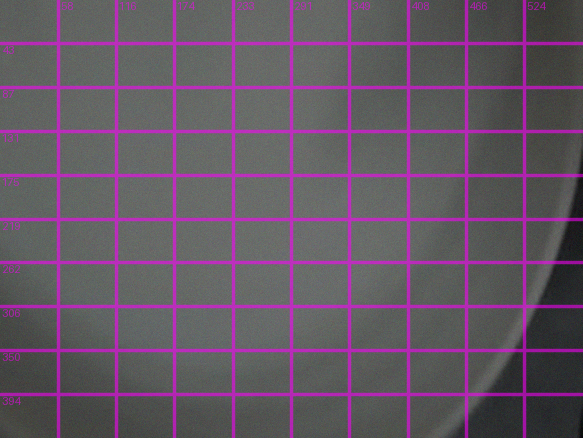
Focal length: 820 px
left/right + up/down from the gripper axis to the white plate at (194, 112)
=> 2.0 centimetres to the left and 2.7 centimetres up to line up with the white plate at (194, 112).
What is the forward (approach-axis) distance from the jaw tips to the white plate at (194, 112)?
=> 8.1 centimetres.
